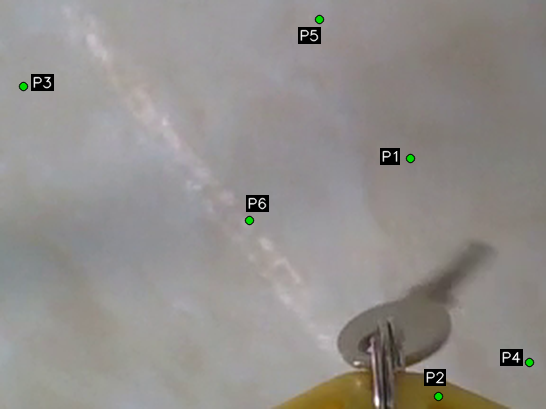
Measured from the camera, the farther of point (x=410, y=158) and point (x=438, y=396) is point (x=410, y=158).
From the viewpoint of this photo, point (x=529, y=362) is one hundred thirty-four millimetres away.
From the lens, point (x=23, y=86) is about one hundred forty-six millimetres away.
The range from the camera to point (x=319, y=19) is one hundred twenty-nine millimetres.
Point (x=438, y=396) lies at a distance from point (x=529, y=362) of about fifty-seven millimetres.
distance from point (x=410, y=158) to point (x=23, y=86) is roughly seventy-four millimetres
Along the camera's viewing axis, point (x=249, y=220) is one hundred forty-one millimetres out.
